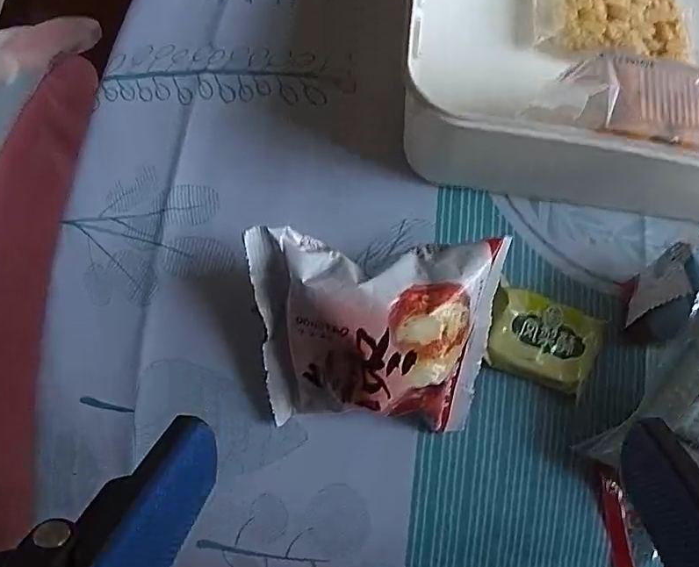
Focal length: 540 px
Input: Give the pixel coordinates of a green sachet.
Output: (544, 340)
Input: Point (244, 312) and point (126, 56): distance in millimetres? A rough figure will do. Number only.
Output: 173
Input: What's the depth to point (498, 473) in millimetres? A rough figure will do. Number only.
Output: 242
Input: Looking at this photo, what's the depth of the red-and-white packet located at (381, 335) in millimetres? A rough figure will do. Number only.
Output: 198
